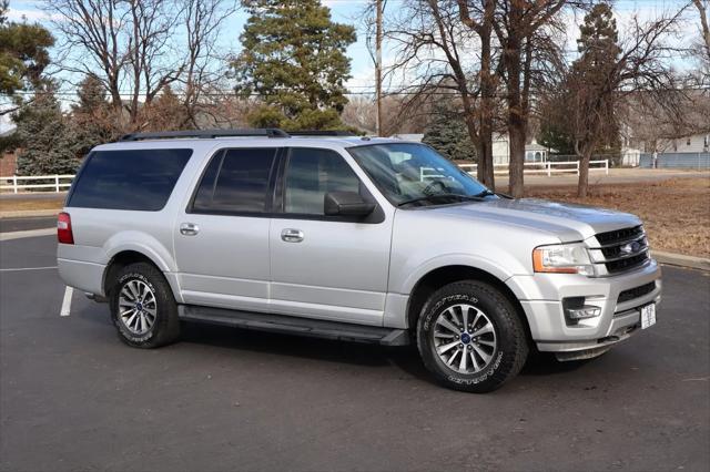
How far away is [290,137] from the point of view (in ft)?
21.3

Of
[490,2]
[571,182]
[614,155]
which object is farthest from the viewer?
[614,155]

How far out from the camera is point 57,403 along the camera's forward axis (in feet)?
18.2

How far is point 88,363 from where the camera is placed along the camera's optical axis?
21.8 feet

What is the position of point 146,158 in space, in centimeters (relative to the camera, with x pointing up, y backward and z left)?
(73, -710, 196)

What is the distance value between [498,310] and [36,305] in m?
6.49

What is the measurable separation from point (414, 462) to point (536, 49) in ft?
58.0

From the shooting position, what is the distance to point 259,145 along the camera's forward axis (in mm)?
6527

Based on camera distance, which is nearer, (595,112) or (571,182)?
(595,112)

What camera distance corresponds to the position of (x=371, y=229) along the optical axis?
225 inches

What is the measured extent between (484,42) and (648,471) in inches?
701

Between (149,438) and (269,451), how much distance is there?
840 millimetres

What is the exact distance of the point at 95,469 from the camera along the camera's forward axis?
4320mm

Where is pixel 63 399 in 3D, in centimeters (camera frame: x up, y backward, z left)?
(-122, -564, 218)

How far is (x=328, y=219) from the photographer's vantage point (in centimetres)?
591

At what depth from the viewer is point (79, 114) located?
29.3 metres

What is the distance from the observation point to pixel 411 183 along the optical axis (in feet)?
20.1

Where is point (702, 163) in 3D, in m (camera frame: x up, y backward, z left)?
(6.91, -71.69, -33.07)

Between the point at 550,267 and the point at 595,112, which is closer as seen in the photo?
the point at 550,267

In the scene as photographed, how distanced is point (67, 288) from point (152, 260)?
4.35 metres

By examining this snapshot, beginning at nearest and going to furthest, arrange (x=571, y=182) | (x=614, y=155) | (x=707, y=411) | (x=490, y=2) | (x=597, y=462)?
1. (x=597, y=462)
2. (x=707, y=411)
3. (x=490, y=2)
4. (x=571, y=182)
5. (x=614, y=155)

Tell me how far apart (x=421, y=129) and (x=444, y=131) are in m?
32.8

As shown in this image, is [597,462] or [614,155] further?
[614,155]
